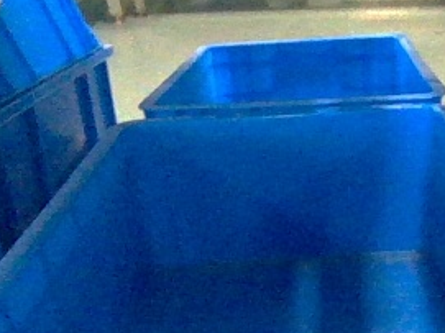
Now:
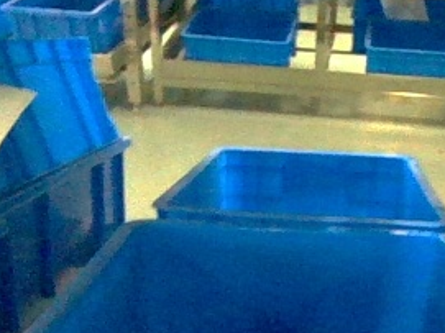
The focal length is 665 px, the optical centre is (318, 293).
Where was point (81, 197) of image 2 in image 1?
[69, 111]
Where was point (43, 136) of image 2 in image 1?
[19, 48]
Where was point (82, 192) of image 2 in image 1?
[70, 106]
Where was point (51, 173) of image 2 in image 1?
[34, 86]
